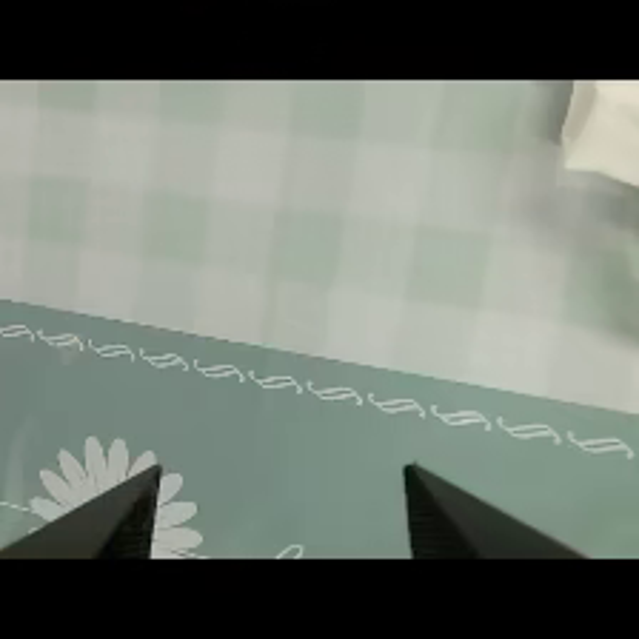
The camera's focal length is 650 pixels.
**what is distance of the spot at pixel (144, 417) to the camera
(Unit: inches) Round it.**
About 16 inches

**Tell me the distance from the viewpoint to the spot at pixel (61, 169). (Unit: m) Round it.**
About 0.40 metres

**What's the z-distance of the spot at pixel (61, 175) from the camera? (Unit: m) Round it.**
About 0.40 metres

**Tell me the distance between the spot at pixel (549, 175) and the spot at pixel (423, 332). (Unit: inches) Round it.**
About 4 inches

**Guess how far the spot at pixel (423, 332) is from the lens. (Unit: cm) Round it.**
About 36 centimetres

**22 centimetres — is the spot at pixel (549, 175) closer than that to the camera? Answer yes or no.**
No

